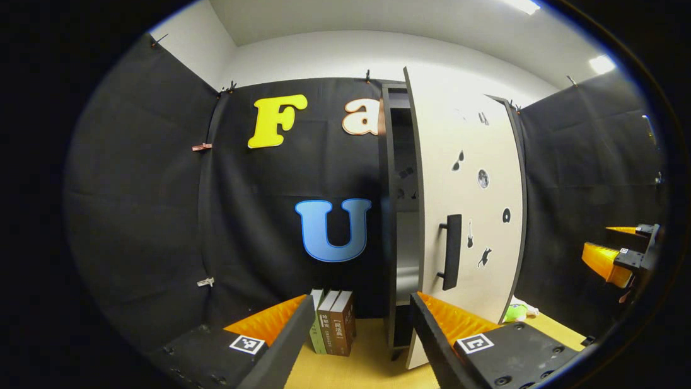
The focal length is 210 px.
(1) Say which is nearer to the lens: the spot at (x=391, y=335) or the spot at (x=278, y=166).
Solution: the spot at (x=391, y=335)
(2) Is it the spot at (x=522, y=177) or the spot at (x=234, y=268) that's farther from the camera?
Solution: the spot at (x=234, y=268)
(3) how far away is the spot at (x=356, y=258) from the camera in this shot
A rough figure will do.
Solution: approximately 34in
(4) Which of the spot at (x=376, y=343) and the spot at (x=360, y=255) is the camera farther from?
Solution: the spot at (x=360, y=255)
